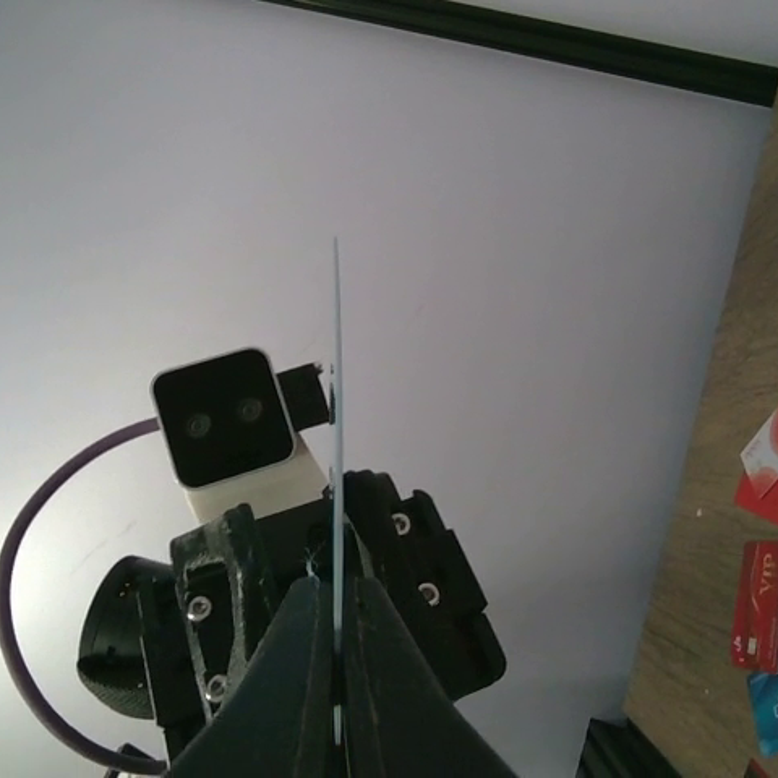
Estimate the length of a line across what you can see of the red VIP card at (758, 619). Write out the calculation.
Physical span ≈ 9.0 cm
Edge pixels: (755, 669), (764, 541)
Apparent span = √((764 - 755)² + (669 - 541)²) = 128 px
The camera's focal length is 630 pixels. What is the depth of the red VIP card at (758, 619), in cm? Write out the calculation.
Depth = focal length × physical span / apparent span = 630 × 9.0 / 128 = 44.3 cm
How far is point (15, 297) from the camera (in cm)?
78.6
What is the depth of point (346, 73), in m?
0.761
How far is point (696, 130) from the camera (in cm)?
71.3
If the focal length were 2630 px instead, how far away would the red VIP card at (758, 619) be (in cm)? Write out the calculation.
Depth = focal length × physical span / apparent span = 2630 × 9.0 / 128 = 184.9 cm
